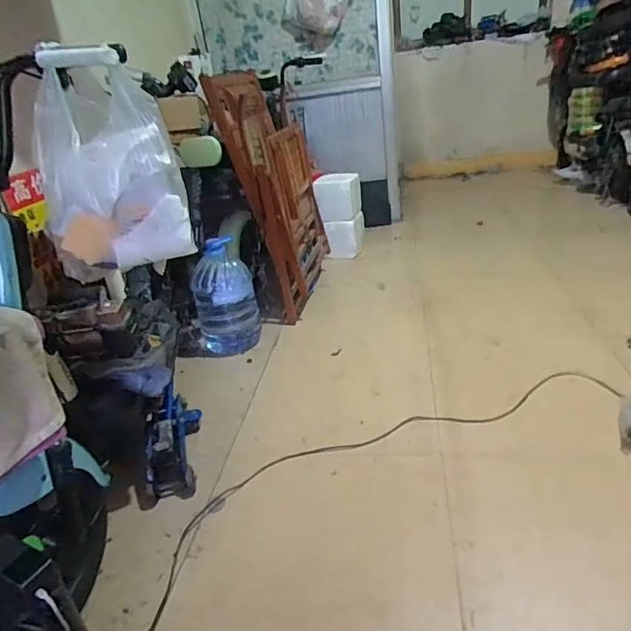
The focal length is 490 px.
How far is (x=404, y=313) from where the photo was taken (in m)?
2.033

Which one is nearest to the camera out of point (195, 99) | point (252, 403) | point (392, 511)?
point (392, 511)

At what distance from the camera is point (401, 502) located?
1.179 metres

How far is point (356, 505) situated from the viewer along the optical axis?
117.7 cm

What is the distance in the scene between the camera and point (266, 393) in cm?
163.1

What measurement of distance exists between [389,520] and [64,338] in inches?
35.87

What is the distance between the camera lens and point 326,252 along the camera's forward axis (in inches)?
101.98

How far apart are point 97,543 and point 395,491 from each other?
0.689 meters

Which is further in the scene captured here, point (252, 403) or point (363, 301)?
point (363, 301)

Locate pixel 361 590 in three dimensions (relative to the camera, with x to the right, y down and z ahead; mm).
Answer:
(92, 557, 986)

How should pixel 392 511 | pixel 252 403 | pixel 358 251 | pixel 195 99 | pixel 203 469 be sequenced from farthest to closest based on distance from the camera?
pixel 358 251 > pixel 195 99 > pixel 252 403 > pixel 203 469 > pixel 392 511

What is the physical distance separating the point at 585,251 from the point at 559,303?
0.614 metres

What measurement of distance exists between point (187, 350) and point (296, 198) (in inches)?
31.27

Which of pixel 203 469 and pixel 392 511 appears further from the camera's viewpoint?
pixel 203 469

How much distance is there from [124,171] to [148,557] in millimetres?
846

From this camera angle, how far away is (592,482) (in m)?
1.142

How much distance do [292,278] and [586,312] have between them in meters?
1.162

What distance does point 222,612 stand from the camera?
972 mm

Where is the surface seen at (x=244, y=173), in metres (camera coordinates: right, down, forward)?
(-0.269, -0.539, 1.846)

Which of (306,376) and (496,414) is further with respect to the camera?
(306,376)

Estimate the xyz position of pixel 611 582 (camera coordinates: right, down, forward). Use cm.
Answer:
(58.1, 52.4, 95.6)

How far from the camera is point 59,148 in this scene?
86.3cm

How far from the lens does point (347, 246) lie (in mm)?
2654
